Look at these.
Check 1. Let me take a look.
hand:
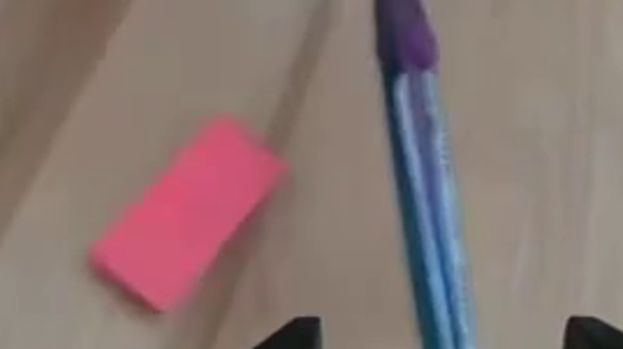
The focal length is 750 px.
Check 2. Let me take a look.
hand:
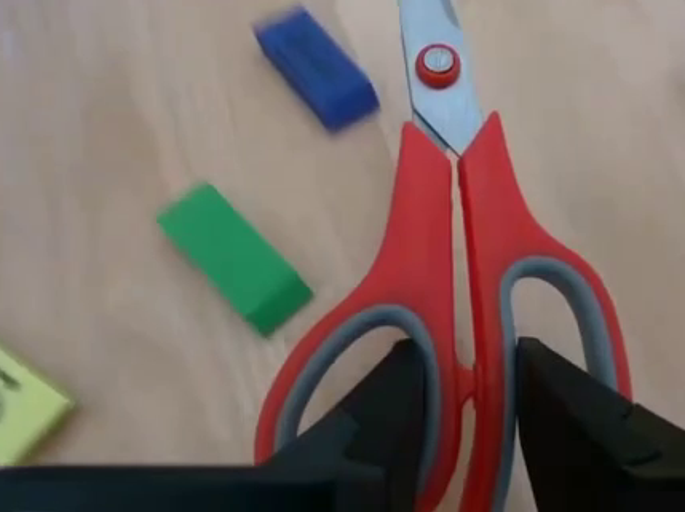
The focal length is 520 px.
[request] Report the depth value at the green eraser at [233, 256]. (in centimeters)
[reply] 14.6 centimetres.
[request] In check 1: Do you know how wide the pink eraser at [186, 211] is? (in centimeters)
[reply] 2.0 centimetres.
